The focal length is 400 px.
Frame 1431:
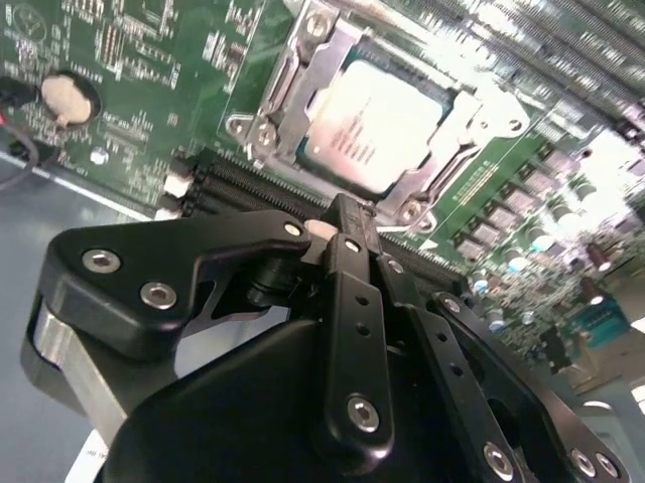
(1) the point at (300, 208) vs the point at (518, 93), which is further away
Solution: The point at (300, 208).
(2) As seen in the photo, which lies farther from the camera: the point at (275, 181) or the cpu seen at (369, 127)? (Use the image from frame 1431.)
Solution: The point at (275, 181).
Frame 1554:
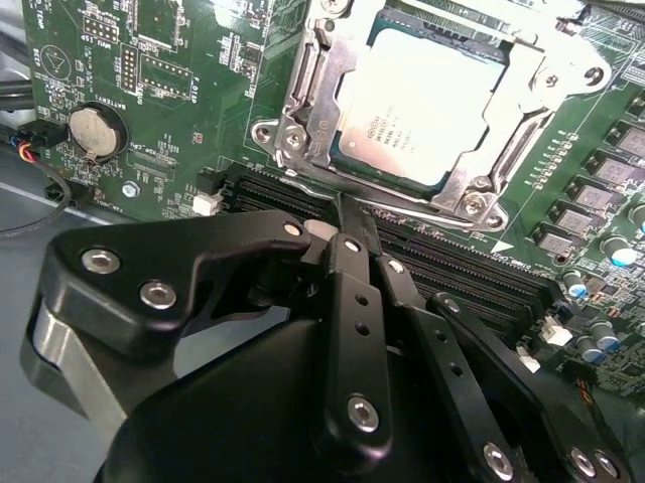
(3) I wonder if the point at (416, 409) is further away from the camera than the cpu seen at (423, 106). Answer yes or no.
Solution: No.
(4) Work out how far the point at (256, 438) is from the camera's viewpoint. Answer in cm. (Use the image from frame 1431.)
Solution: About 5.9 cm.
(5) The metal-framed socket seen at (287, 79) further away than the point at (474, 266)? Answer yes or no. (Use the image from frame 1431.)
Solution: No.
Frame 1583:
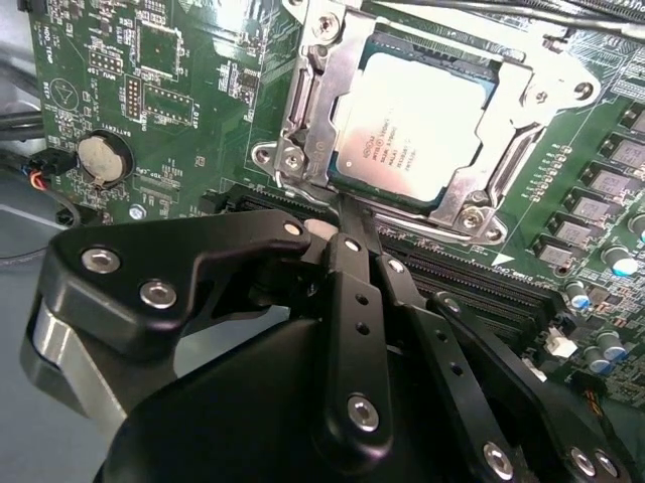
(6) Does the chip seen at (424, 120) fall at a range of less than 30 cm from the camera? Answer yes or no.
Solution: Yes.
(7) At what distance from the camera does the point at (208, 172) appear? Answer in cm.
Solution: About 16.7 cm.
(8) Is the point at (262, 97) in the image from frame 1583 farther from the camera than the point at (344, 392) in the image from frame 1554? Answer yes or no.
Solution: Yes.
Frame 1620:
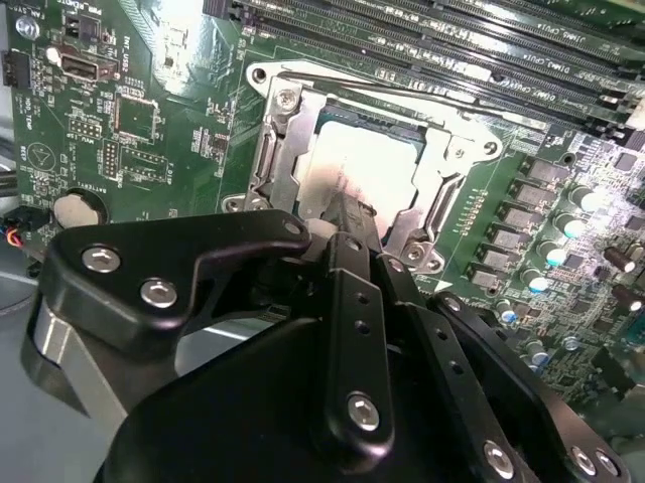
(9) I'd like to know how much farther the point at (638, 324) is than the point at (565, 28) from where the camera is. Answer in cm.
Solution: About 5.2 cm.
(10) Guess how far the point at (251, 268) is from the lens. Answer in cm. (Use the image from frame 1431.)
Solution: About 10.4 cm.
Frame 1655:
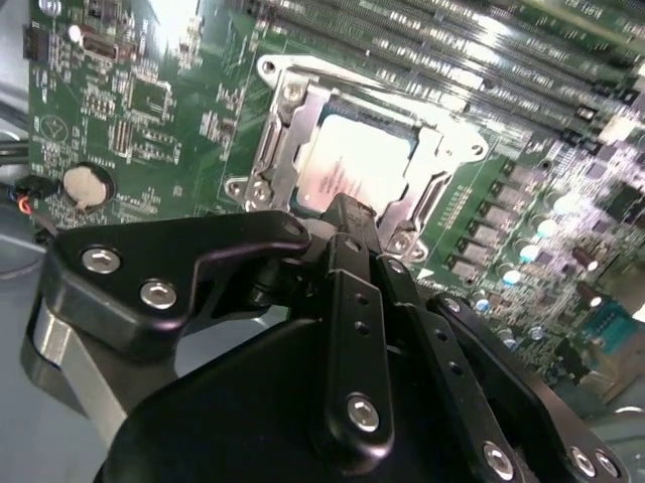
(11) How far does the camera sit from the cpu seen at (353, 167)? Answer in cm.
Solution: About 17.4 cm.
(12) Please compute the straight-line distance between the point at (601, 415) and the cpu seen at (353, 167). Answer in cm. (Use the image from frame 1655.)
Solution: About 17.8 cm.
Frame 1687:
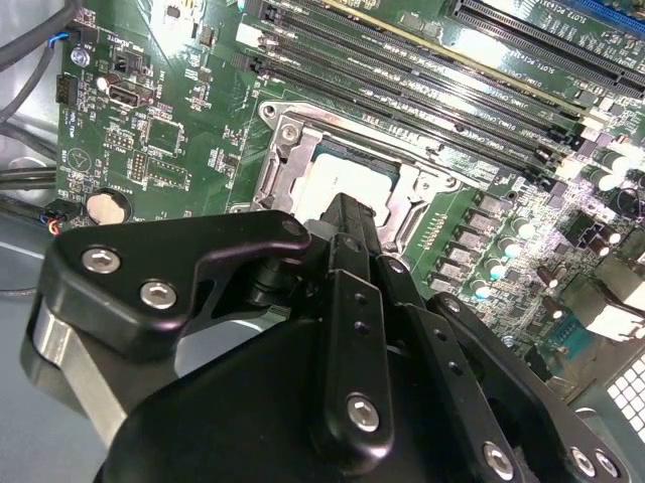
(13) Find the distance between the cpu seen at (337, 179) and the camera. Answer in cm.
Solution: About 19.5 cm.
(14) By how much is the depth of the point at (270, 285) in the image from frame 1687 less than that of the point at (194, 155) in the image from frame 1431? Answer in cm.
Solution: 7.2 cm.
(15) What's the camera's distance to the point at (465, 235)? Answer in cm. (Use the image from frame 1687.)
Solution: About 20.7 cm.
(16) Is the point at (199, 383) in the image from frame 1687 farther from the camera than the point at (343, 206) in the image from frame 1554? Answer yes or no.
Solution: No.
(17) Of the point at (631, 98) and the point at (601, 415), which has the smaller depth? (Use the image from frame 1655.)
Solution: The point at (631, 98).
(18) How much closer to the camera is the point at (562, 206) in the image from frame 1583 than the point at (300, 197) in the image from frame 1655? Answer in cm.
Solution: 3.5 cm.
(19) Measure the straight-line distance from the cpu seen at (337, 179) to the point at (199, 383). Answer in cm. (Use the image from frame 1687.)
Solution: About 14.4 cm.
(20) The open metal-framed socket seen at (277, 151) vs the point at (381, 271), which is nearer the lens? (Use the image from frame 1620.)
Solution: The point at (381, 271).
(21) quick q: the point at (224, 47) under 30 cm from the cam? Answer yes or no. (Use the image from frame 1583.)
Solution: Yes.
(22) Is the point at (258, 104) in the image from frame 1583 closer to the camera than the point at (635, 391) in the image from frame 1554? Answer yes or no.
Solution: Yes.
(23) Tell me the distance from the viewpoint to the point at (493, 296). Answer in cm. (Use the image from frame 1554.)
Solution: About 17.1 cm.
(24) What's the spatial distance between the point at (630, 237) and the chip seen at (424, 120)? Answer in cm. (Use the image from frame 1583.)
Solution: About 9.1 cm.
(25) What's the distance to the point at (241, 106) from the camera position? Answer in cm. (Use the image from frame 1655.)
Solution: About 17.2 cm.
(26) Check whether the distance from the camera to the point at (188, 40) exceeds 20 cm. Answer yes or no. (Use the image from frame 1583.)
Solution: No.
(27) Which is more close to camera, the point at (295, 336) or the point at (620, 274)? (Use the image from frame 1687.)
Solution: The point at (295, 336).
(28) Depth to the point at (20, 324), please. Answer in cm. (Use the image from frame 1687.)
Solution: About 18.8 cm.
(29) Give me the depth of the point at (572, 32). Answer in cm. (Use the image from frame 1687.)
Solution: About 16.6 cm.
